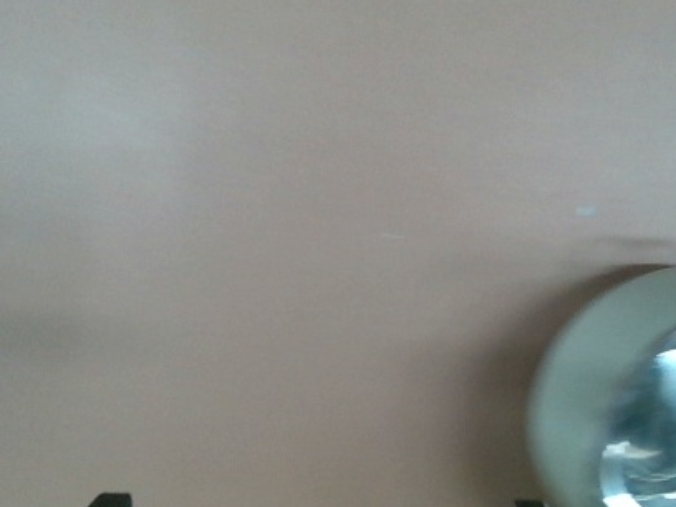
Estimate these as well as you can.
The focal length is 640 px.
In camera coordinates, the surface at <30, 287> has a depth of 21.0in.
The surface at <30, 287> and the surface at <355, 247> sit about 10.5in from each other.
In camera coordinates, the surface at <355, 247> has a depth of 20.9in.
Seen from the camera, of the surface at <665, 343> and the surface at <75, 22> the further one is the surface at <75, 22>.
